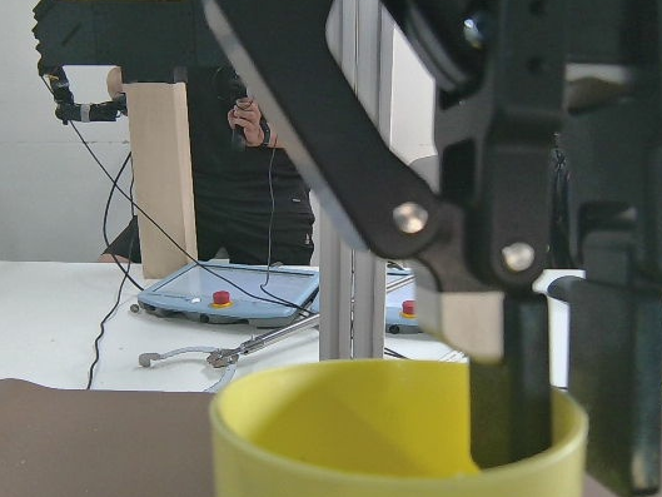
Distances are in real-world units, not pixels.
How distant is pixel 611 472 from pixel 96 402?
56.2cm

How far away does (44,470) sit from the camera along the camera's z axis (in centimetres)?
49.4

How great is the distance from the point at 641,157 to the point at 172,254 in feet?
3.80

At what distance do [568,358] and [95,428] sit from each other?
1.686 ft

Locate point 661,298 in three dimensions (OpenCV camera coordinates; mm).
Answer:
(69, 10, 121)

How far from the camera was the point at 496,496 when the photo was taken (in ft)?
0.30

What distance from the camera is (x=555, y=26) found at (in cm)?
10.7

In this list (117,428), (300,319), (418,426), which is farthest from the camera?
(300,319)

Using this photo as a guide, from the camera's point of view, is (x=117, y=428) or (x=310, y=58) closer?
(x=310, y=58)

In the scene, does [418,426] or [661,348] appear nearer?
[661,348]

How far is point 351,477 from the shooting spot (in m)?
0.09

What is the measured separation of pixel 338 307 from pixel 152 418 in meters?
0.21

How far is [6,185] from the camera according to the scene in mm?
2514

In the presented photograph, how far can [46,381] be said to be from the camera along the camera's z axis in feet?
2.73

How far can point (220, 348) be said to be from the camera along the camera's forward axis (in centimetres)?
88.6

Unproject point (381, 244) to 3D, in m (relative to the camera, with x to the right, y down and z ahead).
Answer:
(0.010, -0.001, 0.112)

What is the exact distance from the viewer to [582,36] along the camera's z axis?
0.11m

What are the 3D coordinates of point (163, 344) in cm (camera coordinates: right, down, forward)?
(-26.8, 15.4, 93.8)

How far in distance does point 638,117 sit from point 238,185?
1387 millimetres

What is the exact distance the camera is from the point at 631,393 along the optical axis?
0.12m

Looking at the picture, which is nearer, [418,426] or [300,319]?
[418,426]

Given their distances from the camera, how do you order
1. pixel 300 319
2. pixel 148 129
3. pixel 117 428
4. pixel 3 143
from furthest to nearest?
pixel 3 143
pixel 148 129
pixel 300 319
pixel 117 428

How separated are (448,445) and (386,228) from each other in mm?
66
